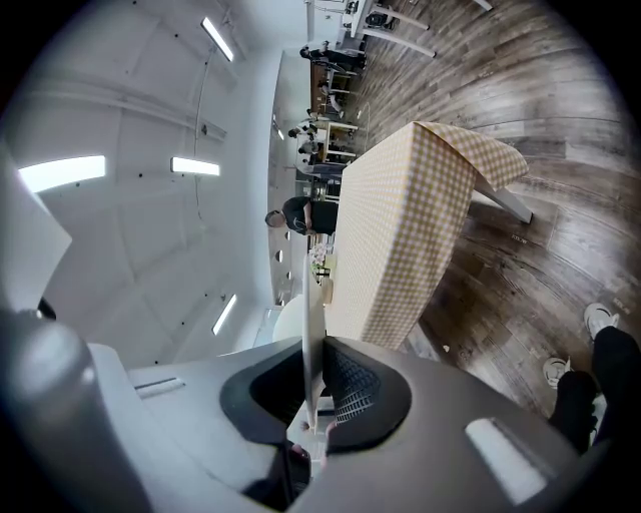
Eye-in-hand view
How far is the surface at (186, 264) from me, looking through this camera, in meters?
2.65 m
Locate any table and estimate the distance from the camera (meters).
(402, 220), 0.30 m
